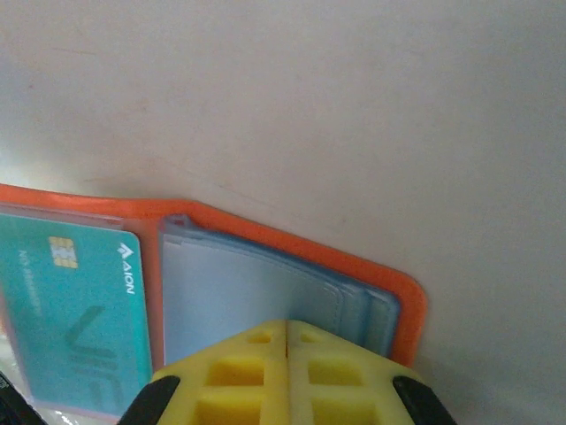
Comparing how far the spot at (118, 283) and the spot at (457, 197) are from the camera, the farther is the spot at (118, 283).
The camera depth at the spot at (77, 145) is 13.5 cm.
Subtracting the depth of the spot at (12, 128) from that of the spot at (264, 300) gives -6.6 cm.
